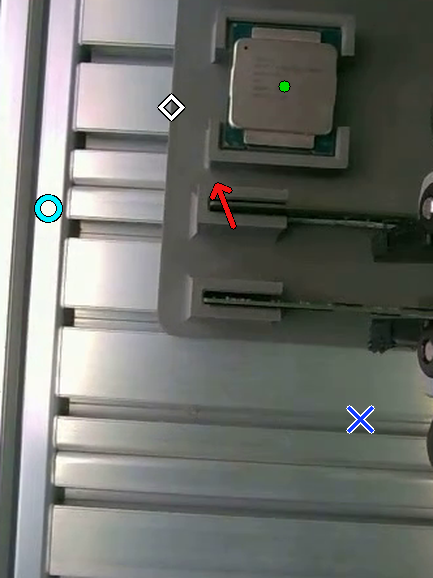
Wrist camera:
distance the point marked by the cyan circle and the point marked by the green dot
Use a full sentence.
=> The 3D distance between the point marked by the cyan circle and the point marked by the green dot comes to 11.4 cm.
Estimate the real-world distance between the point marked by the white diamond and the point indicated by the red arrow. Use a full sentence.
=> Taking depth into account, the point marked by the white diamond and the point indicated by the red arrow are 4.0 cm apart.
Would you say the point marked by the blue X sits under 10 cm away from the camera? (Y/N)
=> N
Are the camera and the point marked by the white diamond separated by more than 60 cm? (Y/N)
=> N
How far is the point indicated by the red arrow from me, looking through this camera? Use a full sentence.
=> The point indicated by the red arrow is at a depth of 22.3 cm.
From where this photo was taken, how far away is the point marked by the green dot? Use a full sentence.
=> The distance from the camera to the point marked by the green dot comes out to 21.4 cm.
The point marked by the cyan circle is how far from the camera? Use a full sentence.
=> The distance between the lens and the point marked by the cyan circle is 23.0 cm.
